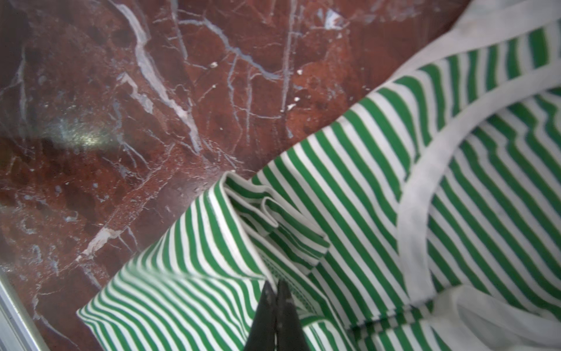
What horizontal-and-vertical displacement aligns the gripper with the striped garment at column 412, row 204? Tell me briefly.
Roughly 7.8 cm to the right and 2.6 cm up.
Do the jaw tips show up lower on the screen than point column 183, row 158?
Yes.
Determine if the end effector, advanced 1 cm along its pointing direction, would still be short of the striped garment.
yes
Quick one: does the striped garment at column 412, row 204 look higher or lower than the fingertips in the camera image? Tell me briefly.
The striped garment at column 412, row 204 is higher in the camera image.
